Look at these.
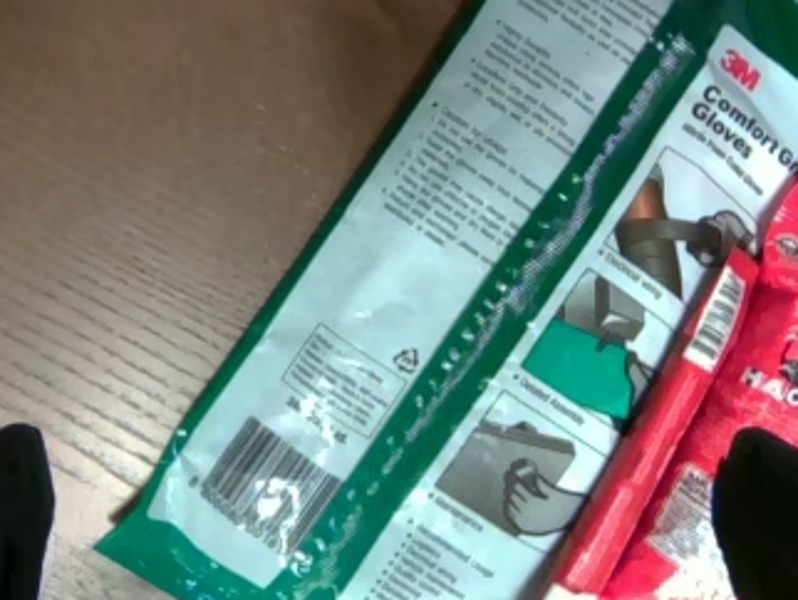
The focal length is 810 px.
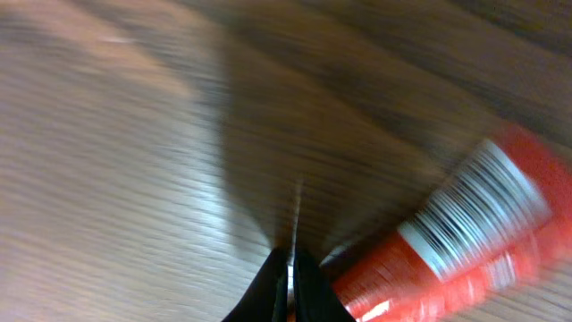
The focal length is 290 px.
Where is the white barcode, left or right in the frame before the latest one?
left

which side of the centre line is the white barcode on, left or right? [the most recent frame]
right

